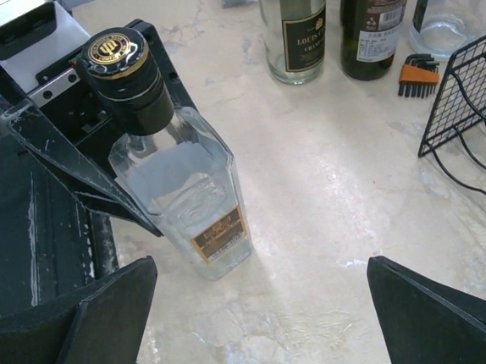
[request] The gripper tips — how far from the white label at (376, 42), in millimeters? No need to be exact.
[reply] 393 mm from the fingertips.
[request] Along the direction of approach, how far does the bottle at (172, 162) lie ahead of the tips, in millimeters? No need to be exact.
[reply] 95 mm or so.
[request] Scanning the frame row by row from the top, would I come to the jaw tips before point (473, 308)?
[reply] Yes.
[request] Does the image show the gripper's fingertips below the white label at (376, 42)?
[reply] Yes.
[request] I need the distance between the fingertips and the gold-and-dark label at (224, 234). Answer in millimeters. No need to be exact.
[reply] Distance is 169 mm.
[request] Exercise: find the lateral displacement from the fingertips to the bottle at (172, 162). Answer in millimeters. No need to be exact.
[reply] 57 mm to the left or so.
